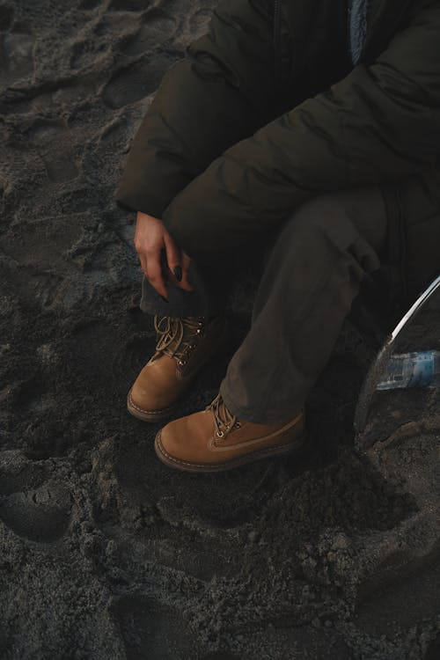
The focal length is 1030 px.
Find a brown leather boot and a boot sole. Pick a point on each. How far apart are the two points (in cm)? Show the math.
Brown leather boot: at (223, 440), depth ≈ 181.5 cm
Boot sole: at (230, 463), depth ≈ 183.5 cm
Difference across the image ≈ 4.4 cm
Depth difference = 183.5 − 181.5 = 2.0 cm
Total distance = √(difference across the image² + depth difference²) = √(4.4² + 2.0²) = 4.8 cm
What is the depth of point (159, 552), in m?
1.702
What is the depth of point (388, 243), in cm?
161.9
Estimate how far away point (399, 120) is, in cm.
153.9
